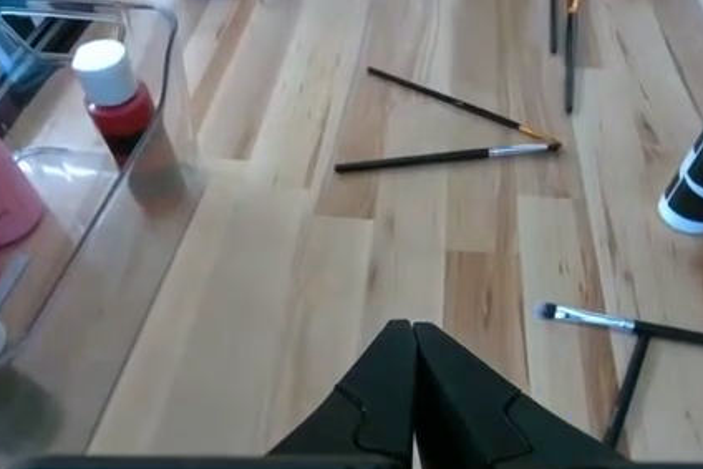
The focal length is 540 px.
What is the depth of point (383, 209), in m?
0.339
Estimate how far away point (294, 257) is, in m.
0.318
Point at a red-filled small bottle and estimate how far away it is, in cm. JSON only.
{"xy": [121, 110], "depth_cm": 27.8}
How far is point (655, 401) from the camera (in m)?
0.261
